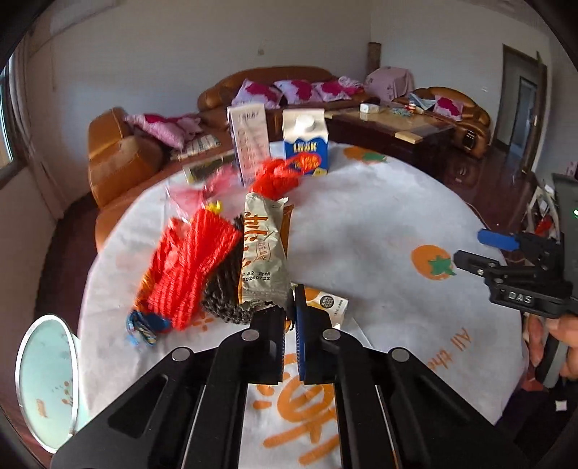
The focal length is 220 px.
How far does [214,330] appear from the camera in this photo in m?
0.180

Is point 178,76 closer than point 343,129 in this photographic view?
No

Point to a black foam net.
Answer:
(224, 289)

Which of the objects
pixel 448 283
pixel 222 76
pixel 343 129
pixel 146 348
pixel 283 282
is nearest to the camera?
pixel 283 282

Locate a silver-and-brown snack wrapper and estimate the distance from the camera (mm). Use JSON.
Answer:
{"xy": [264, 249], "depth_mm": 142}

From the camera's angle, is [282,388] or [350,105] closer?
[282,388]

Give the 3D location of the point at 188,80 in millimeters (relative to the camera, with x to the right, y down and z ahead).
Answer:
(-1168, -1818, 1926)

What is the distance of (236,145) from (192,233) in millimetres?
191

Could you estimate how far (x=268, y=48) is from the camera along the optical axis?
7.233 ft

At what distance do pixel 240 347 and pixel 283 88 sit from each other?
279.0 centimetres

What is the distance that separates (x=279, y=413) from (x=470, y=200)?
8.574 ft

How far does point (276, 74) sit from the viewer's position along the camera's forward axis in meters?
2.255

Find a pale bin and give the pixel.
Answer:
[47,379]

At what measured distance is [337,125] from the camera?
4.850 feet

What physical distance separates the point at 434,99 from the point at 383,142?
8.922 feet

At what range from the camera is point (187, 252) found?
0.185 metres

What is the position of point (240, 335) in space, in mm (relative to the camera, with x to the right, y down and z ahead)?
(-19, 38, 80)

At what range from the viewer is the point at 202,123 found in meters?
1.945

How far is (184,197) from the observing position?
29.0 cm

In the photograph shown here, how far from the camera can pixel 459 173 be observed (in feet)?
6.612

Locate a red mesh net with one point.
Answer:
[188, 271]
